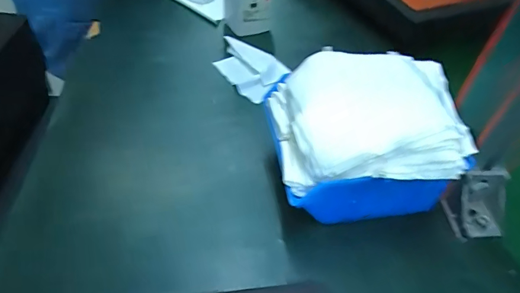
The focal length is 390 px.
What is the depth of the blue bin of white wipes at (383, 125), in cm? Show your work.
Opposite edges: (272, 138), (473, 138)
Actual size ≈ 15.9 cm
Size in pixels = 473 - 272 = 201 px
Distance from the camera = focal length * actual size / size in pixels = 390 * 15.9 / 201 = 30.9 cm
